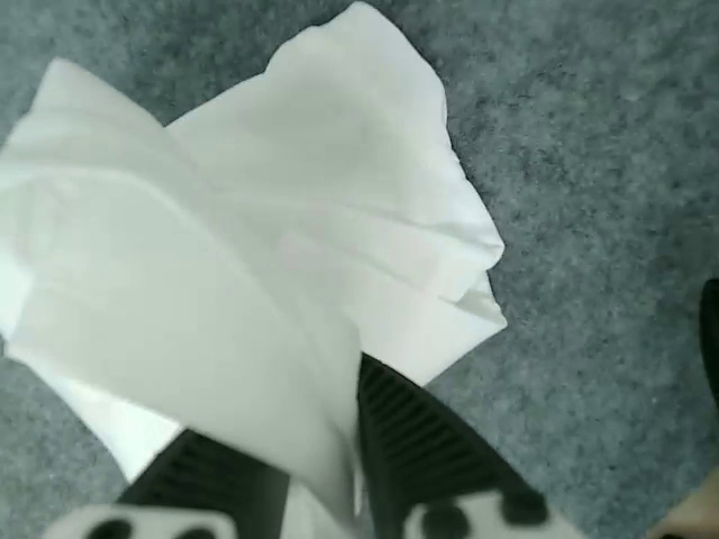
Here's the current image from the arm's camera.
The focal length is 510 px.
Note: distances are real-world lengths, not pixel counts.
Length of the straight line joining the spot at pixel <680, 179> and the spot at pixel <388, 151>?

Roughly 11.4 centimeters.

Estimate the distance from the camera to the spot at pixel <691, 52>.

Roughly 19.2 centimeters.

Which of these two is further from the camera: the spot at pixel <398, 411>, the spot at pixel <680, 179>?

The spot at pixel <680, 179>.

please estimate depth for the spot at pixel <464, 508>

Roughly 7.0 centimeters.

